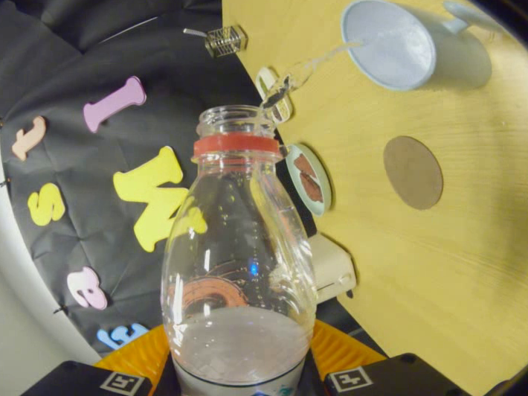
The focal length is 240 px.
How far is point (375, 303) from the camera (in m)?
0.527
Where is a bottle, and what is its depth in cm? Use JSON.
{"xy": [236, 271], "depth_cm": 7.3}
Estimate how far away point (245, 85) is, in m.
0.720
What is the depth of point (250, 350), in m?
0.071
